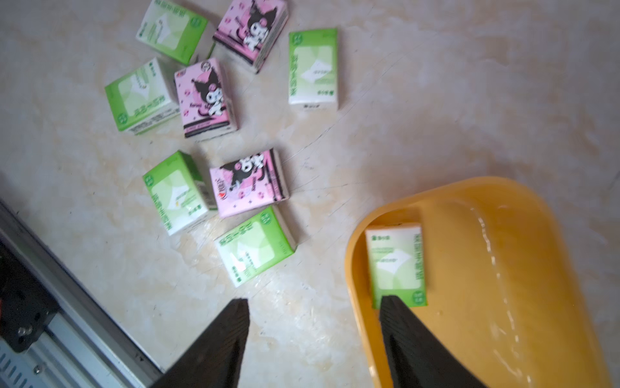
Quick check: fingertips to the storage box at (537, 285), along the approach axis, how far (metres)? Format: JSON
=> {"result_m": 0.072}
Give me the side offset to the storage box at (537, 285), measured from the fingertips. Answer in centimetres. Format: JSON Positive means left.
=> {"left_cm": -19.3}
